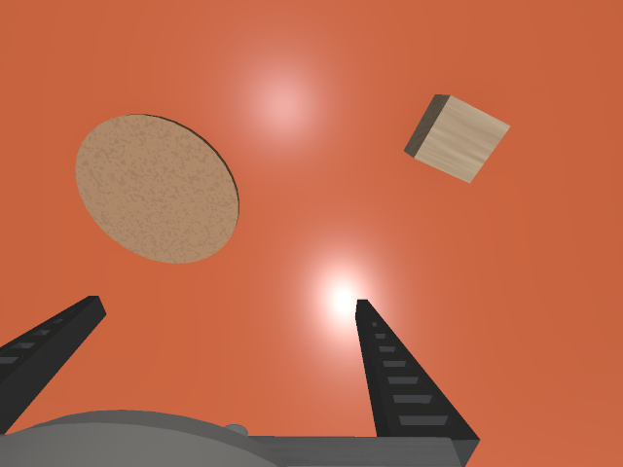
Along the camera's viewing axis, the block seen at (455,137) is 140 millimetres out.
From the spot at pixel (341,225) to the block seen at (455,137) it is 83 millimetres.
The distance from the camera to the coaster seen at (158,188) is 168 millimetres.
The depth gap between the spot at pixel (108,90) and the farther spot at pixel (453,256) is 51 millimetres.
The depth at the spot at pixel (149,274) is 205 millimetres.
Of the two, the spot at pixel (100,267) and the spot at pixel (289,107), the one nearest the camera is the spot at pixel (289,107).
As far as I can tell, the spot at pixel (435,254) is 197 millimetres from the camera.
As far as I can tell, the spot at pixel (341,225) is 185 millimetres from the camera.
